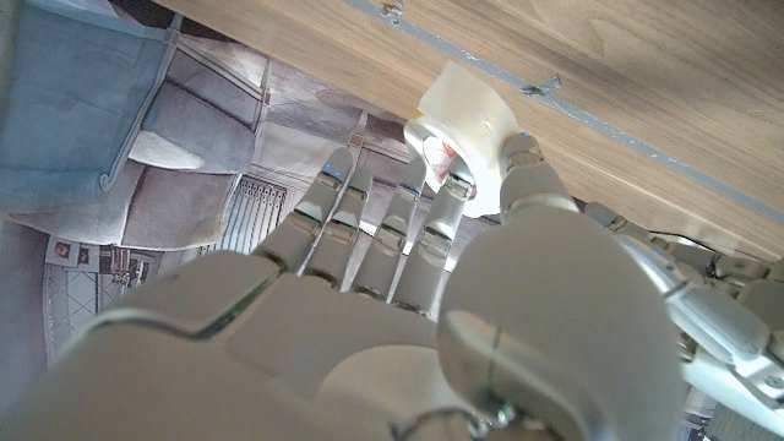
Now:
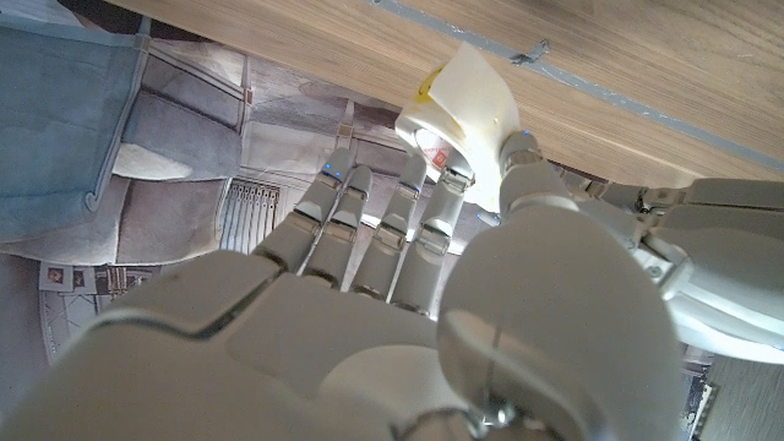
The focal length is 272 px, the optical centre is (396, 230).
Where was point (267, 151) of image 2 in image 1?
[279, 152]
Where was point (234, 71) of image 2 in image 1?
[255, 73]
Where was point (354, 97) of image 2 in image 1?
[368, 109]
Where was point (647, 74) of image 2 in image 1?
[656, 118]
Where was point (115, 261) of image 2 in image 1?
[121, 242]
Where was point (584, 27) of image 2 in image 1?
[596, 67]
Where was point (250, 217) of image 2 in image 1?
[255, 214]
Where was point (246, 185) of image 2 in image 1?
[255, 183]
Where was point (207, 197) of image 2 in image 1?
[216, 190]
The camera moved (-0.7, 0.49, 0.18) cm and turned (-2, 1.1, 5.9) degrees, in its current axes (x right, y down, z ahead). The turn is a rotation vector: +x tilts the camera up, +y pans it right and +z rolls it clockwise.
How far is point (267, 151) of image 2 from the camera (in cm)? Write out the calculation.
Match in image 1: (279, 152)
Lens distortion: small
Without the rotation = (279, 152) rotated by (2, -1.1, -5.9) degrees = (263, 154)
Disparity in x = 263 - 267 = -4 px, too small to triangulate
Depth ≈ 52.1 cm
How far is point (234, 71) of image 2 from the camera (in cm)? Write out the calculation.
Match in image 1: (255, 73)
Lens distortion: small, but non-square pixels can throw off triangulation
Depth ≈ 48.5 cm
